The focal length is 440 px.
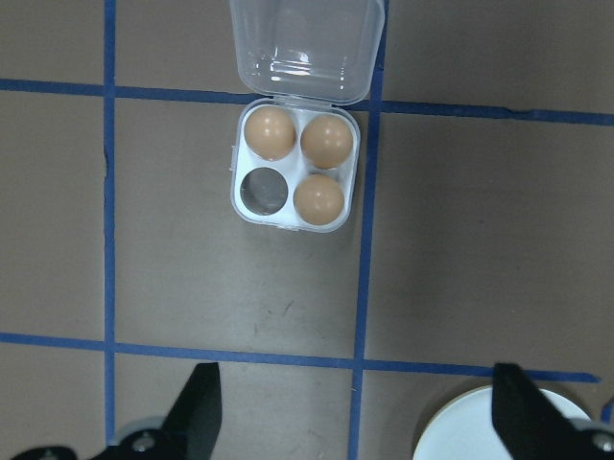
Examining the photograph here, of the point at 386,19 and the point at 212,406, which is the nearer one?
the point at 212,406

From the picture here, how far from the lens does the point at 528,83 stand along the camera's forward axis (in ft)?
1.271

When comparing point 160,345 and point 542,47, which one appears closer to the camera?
point 542,47

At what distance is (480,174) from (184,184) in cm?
26.7

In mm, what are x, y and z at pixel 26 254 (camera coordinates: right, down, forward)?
(-269, 23, 418)

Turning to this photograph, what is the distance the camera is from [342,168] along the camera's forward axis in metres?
0.369

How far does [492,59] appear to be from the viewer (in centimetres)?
38.6

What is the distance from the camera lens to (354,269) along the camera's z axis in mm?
411

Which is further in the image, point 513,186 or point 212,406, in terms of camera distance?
point 513,186

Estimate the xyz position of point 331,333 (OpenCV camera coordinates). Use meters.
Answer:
(0.019, 0.097, 0.418)

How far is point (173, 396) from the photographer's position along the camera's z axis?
43.1 centimetres

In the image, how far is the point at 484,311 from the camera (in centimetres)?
41.2

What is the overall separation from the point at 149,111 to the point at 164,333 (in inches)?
8.17

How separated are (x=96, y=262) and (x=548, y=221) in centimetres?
41.8

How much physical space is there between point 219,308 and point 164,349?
0.068 m

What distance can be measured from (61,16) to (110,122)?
0.100 metres

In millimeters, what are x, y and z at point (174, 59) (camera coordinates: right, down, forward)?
(-121, -152, 394)

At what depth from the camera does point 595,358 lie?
41.4 cm

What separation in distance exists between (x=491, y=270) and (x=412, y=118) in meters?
0.157

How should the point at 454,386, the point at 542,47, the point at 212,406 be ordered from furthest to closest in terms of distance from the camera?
the point at 454,386 > the point at 542,47 > the point at 212,406

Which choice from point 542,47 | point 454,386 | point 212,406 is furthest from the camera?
point 454,386

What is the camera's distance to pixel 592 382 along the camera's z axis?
0.417 meters

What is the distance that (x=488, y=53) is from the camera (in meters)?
0.386
